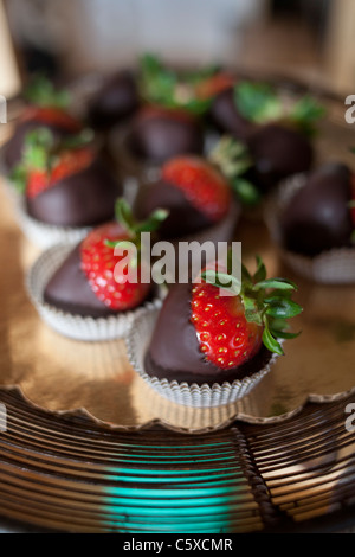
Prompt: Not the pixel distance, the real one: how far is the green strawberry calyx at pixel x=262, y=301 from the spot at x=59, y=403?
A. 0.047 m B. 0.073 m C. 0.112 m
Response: B. 0.073 m

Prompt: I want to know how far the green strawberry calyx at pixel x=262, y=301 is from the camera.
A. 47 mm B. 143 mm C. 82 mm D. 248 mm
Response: D. 248 mm

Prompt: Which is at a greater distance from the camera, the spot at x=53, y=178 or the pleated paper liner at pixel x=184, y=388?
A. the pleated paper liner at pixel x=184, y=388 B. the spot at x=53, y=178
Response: B. the spot at x=53, y=178

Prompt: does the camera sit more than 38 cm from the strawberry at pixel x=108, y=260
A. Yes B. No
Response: B. No

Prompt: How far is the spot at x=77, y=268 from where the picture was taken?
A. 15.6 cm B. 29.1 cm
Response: B. 29.1 cm

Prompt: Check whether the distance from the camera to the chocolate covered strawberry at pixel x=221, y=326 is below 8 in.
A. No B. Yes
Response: A. No

